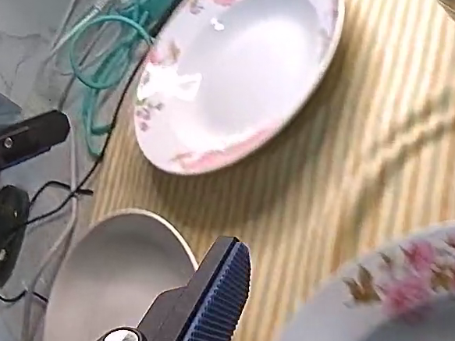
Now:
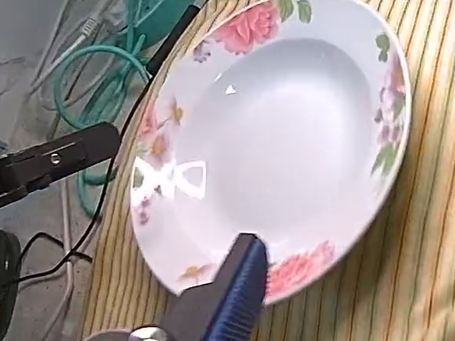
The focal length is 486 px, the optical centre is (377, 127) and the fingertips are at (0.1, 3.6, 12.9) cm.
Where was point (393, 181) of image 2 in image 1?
[327, 69]
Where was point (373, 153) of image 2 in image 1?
[316, 55]
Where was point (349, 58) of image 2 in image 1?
out of view
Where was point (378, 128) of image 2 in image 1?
[321, 38]
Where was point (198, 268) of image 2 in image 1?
[184, 154]
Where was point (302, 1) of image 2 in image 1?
out of view
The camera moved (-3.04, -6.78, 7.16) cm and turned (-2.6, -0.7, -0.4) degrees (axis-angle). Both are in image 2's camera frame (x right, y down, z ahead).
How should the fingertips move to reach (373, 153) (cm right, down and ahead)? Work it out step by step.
Match in image 1: (316, 55)
Lens distortion: small
Without the rotation = (316, 55) rotated by (2.6, 0.7, 0.4) degrees = (322, 32)
Parallax in y = 32 − 153 = -121 px
Pixels from centre = 32 − 127 = -95 px
Depth = (focal length × move down − pixels from centre × move ahead) / parallax = (486 × (-6.78) − (-95) × 7.16) / (-121) = (-3295.08 − (-680.2)) / (-121) = -2614.88 / (-121) = 21.6 cm
Right of the camera = (x − centre x) × depth / focal length = (373 − 377) × 21.6 / 486 = -0.2 cm
Down from the camera = (y − centre y) × depth / focal length = (153 − 127) × 21.6 / 486 = 1.2 cm
From the fingertips = (right, down, depth) − fingertips = (-0.2, 1.2, 21.6) − (0.1, 3.6, 12.9) = (-0.3, -2.4, 8.7) cm
Would the fingertips close on that exact spot? no
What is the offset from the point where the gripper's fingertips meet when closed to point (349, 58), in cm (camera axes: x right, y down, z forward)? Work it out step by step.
Match in image 1: out of view, so can't triangulate
Depth ≈ 24.9 cm
Right of the camera = (x − centre x) × depth / focal length = (349 − 377) × 24.9 / 486 = -1.4 cm
Down from the camera = (y − centre y) × depth / focal length = (58 − 127) × 24.9 / 486 = -3.5 cm
From the fingertips = (right, down, depth) − fingertips = (-1.4, -3.5, 24.9) − (0.1, 3.6, 12.9) = (-1.5, -7.1, 12.0) cm
Would the fingertips close on that exact spot? no
